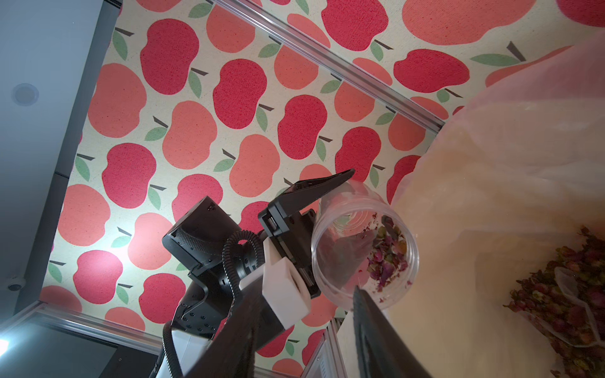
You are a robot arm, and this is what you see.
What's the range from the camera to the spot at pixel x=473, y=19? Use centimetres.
32.4 centimetres.
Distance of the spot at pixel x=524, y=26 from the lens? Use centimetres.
29.9 centimetres.
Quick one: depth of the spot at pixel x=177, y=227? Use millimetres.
201 millimetres.
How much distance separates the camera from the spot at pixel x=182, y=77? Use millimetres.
592 millimetres.
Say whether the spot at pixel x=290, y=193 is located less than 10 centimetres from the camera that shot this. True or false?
False.
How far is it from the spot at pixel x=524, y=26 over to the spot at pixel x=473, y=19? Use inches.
2.5 inches.
